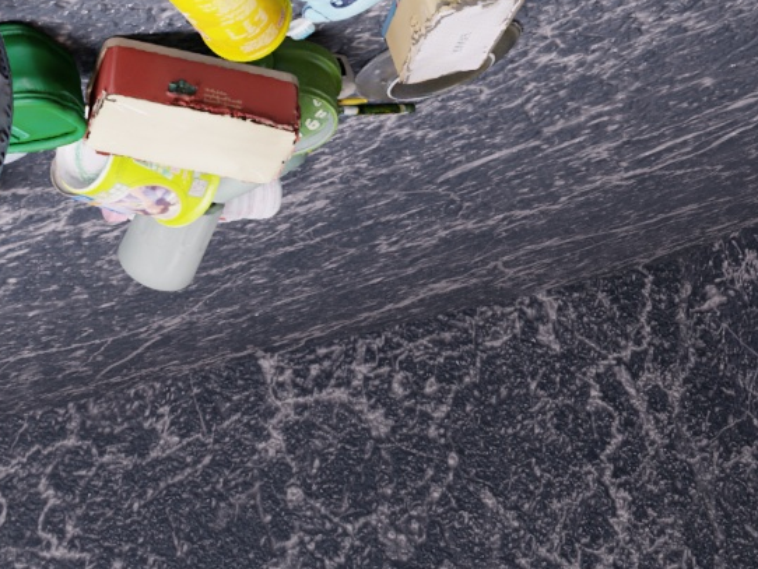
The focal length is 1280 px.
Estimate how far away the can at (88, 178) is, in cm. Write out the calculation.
Edge pixels: (53, 157), (105, 180)
Physical size: about 5.7 cm
Size in pixels = sqrt((105 - 53)^2 + (180 - 157)^2) = 57 px
Depth = focal length * physical size / size in pixels = 1280 * 5.7 / 57 = 128.0 cm
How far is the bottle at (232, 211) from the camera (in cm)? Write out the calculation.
Edge pixels: (105, 221), (281, 193)
Physical size: about 19.7 cm
Size in pixels = sqrt((281 - 105)^2 + (221 - 193)^2) = 178 px
Depth = focal length * physical size / size in pixels = 1280 * 19.7 / 178 = 141.7 cm
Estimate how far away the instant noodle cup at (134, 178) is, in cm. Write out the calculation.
Edge pixels: (52, 160), (214, 204)
Physical size: about 15.2 cm
Size in pixels = sqrt((214 - 52)^2 + (204 - 160)^2) = 168 px
Depth = focal length * physical size / size in pixels = 1280 * 15.2 / 168 = 115.8 cm
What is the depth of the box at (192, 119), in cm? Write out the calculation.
Edge pixels: (91, 88), (297, 132)
Physical size: about 17.1 cm
Size in pixels = sqrt((297 - 91)^2 + (132 - 88)^2) = 211 px
Depth = focal length * physical size / size in pixels = 1280 * 17.1 / 211 = 103.7 cm
